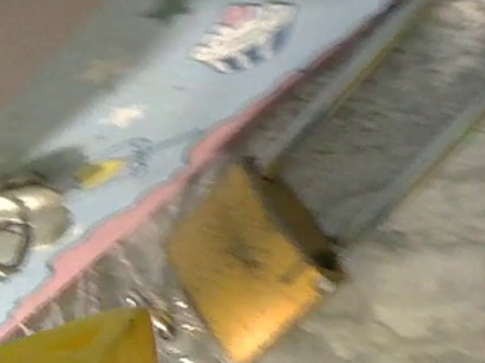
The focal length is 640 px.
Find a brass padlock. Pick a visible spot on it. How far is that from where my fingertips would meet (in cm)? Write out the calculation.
Where the fingertips would meet: at (326, 335), depth: about 9.4 cm
Brass padlock: at (253, 258), depth: about 11.3 cm
Ahead = object depth - fingertip depth = 11.3 - 9.4 = 1.9 cm
Right of the fingertips: about -1.3 cm
Down from the fingertips: about -0.6 cm
Straight-line distance = sqrt(ahead^2 + right^2 + down^2) = sqrt(1.9^2 + (-1.3)^2 + (-0.6)^2) = 2.4 cm
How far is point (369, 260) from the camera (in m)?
0.117
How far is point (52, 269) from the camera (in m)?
0.134
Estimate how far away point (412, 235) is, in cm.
11.3
